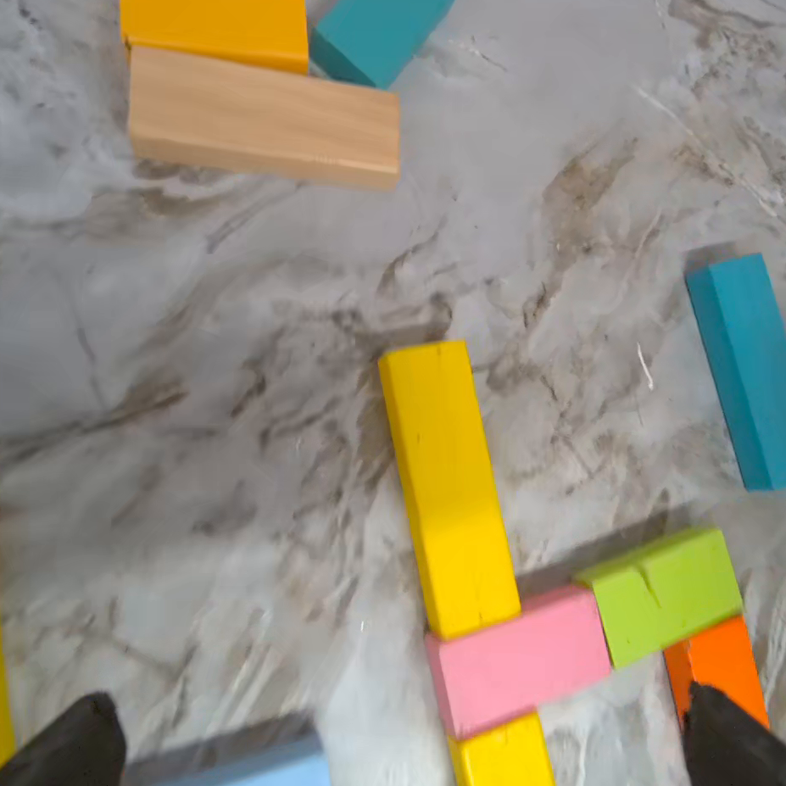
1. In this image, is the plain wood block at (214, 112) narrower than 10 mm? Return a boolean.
false
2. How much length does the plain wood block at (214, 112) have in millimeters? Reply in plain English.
Roughly 87 mm.
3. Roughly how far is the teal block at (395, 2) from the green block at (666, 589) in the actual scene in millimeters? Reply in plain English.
Around 222 mm, point to point.
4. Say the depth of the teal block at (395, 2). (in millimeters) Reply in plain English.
Approximately 207 mm.
